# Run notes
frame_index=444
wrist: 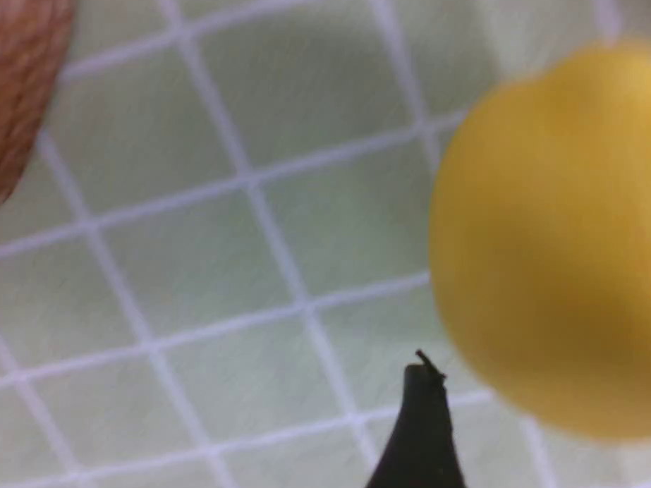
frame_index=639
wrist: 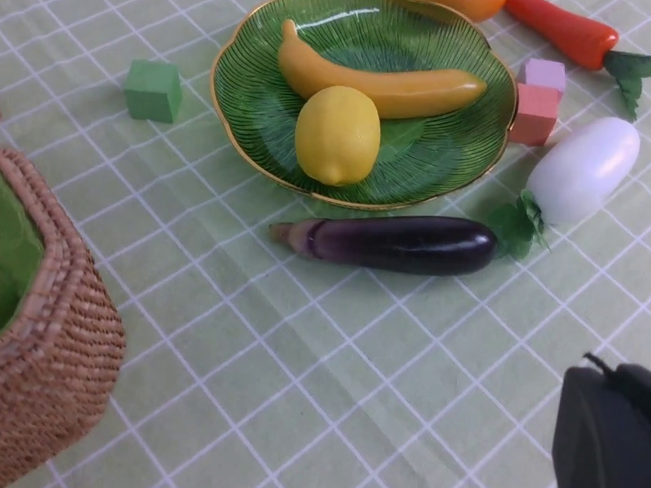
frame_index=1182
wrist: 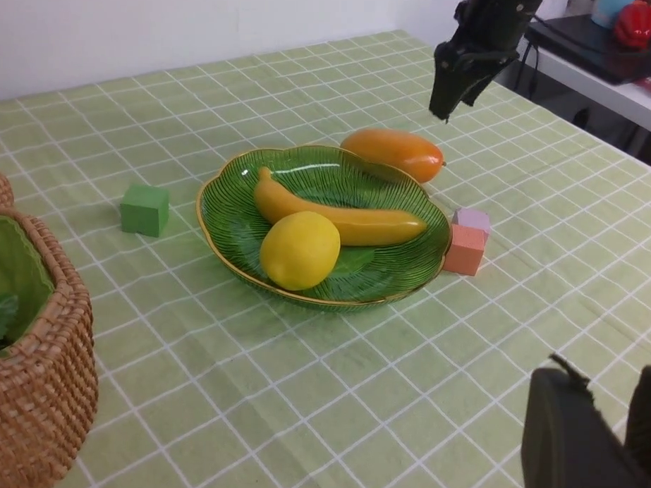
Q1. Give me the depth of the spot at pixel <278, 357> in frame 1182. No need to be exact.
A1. Roughly 54 centimetres

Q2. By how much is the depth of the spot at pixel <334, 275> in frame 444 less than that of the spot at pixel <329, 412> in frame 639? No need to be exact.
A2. 25 centimetres

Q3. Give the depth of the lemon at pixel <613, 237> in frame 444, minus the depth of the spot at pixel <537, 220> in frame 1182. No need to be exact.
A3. -68 centimetres

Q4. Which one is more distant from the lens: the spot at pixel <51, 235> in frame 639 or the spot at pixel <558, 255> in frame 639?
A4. The spot at pixel <558, 255> in frame 639

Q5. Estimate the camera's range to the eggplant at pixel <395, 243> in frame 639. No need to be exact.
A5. Roughly 43 centimetres

